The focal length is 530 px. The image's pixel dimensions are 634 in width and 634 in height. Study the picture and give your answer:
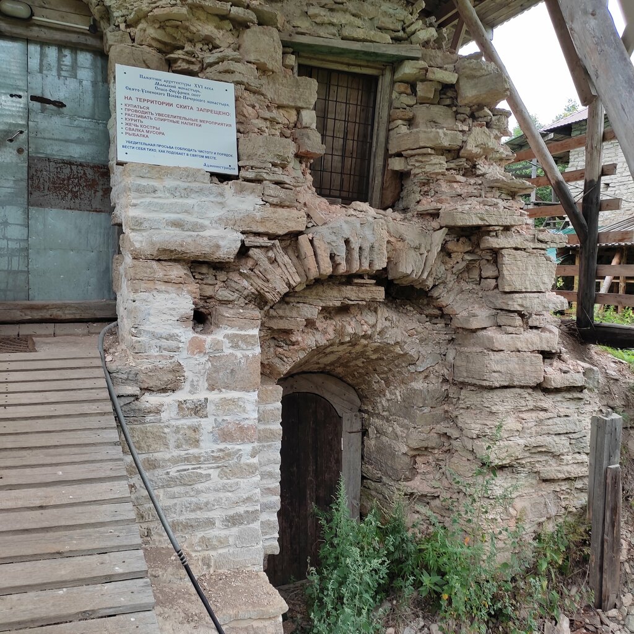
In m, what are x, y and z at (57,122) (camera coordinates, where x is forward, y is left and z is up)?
(3.88, 1.91, 1.43)

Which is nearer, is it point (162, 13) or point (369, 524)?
point (162, 13)

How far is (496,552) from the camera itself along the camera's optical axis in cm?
434

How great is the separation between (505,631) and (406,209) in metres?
3.53

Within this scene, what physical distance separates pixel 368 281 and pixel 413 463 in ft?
6.16

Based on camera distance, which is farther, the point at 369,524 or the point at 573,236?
the point at 573,236

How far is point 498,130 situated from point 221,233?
268 cm

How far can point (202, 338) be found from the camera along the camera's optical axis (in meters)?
3.36

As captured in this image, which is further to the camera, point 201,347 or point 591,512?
point 591,512

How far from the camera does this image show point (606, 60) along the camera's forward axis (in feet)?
10.4

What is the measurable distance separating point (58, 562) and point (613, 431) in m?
4.16

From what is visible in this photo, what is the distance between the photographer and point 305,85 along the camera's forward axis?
3.71 meters

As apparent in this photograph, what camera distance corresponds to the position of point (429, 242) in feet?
14.0

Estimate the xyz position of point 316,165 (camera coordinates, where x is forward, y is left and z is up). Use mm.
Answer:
(4543, 8, 1301)

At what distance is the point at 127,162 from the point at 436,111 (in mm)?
2570

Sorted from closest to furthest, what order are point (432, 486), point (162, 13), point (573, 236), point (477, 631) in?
point (162, 13) → point (477, 631) → point (432, 486) → point (573, 236)

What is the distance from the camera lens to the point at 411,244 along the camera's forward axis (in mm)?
4184

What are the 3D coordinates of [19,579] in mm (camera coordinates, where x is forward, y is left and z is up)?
(1765, 993, -877)

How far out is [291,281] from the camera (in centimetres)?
365

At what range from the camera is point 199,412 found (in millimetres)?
3332

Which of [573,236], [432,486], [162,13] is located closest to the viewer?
[162,13]

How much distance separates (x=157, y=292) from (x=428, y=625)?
3378mm

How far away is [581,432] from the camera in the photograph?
188 inches
